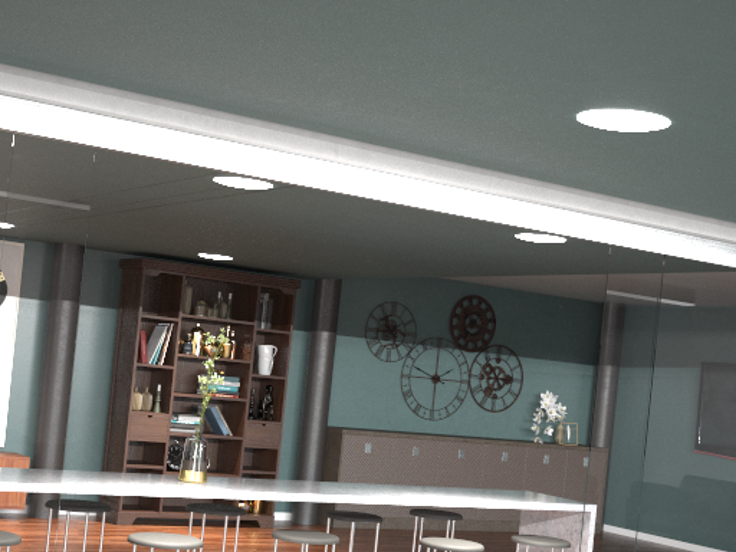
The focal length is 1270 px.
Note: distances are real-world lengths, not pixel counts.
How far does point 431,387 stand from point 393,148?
7.41 metres

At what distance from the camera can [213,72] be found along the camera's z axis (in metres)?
3.35

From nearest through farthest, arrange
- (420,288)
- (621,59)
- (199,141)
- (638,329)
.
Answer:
(621,59) → (199,141) → (638,329) → (420,288)

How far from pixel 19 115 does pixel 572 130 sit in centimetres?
155

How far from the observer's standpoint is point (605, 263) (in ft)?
23.0

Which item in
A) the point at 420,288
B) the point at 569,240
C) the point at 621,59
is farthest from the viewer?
the point at 420,288

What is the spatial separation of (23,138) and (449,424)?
824cm

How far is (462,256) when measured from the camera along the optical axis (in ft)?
24.4

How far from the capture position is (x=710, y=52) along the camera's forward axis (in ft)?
8.73

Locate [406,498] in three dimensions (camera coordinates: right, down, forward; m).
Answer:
(0.19, 1.12, 6.34)

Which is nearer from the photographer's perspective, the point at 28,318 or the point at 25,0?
the point at 25,0

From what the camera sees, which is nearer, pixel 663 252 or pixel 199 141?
pixel 199 141

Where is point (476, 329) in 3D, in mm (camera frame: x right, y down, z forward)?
(1001, 498, 11720)

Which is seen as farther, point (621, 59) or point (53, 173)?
point (53, 173)

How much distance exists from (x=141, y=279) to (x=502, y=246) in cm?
369

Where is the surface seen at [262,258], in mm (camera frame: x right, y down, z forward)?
(-740, -122, 9000)

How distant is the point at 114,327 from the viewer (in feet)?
32.5

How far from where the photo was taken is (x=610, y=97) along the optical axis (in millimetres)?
3144

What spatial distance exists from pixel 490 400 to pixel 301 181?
795 centimetres

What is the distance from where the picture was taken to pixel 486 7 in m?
2.52

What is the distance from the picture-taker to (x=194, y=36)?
2996mm

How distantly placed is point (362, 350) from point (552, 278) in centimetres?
181

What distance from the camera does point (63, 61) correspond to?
3.40 meters
